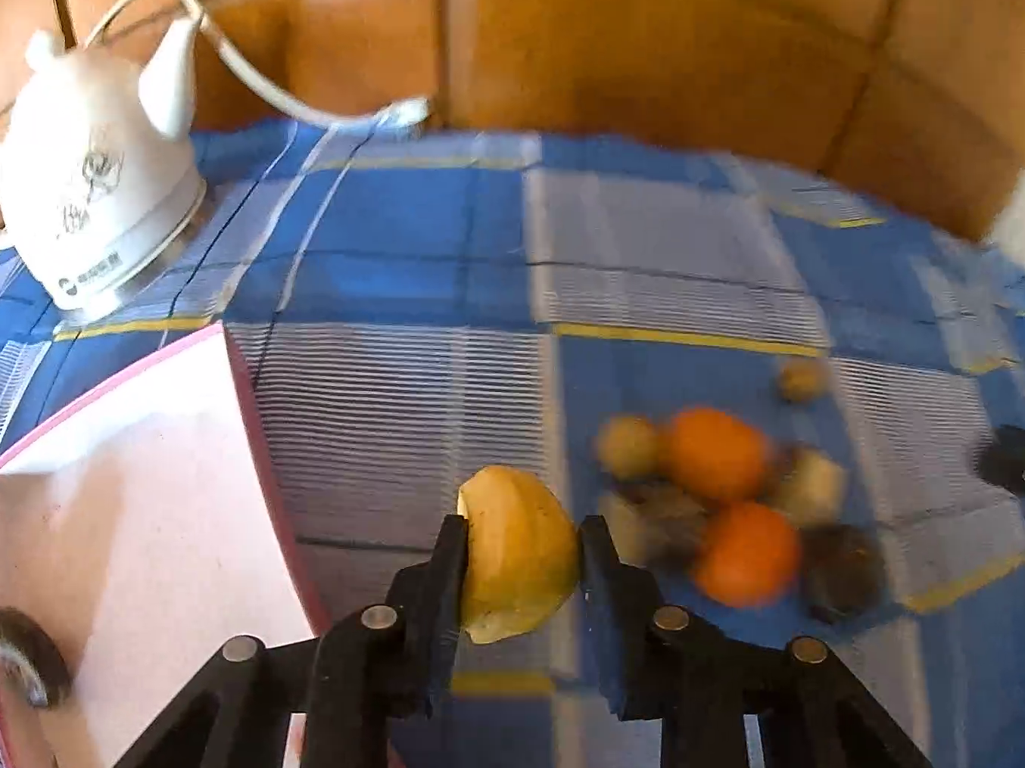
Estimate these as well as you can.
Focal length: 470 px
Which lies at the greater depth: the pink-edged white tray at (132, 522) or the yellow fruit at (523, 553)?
The pink-edged white tray.
